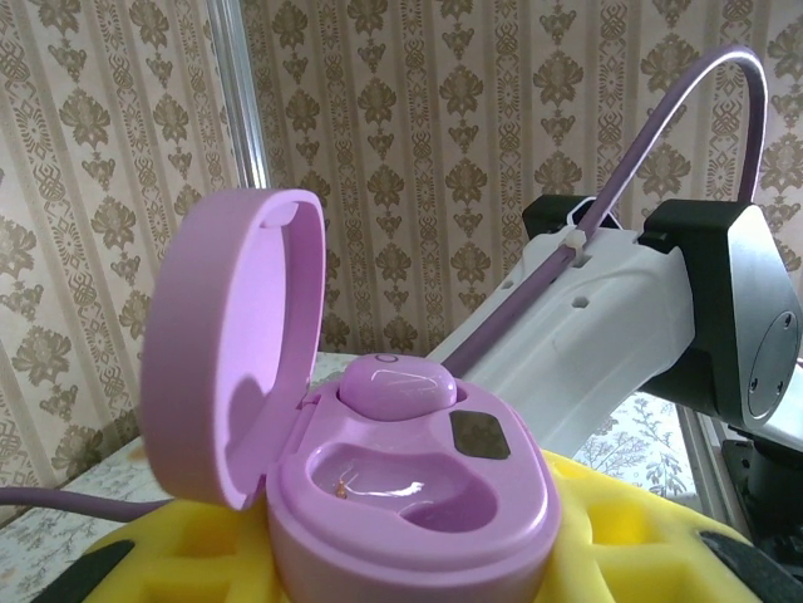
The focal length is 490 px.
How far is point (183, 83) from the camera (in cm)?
76.8
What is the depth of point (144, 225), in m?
0.714
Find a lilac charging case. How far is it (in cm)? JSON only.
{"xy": [433, 505], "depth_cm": 6.6}
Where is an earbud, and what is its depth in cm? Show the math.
Position in the image: (383, 386)
Endpoints: (339, 387), (456, 387)
Size in pixels = 456 - 339 = 117 px
Real size: about 2.1 cm
Distance from the camera = focal length * real size / size in pixels = 490 * 2.1 / 117 = 8.8 cm
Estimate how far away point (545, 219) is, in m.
0.220
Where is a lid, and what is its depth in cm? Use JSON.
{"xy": [252, 364], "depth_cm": 8.0}
